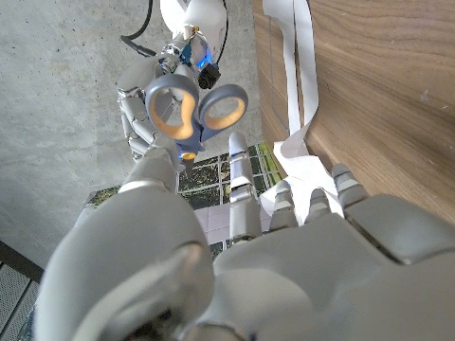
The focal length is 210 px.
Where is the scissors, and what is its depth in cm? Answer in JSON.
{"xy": [202, 126], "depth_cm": 19.1}
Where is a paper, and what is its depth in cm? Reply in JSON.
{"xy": [307, 178], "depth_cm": 51.7}
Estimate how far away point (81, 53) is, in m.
0.766
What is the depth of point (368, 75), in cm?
28.8
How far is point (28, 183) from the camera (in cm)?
101.4
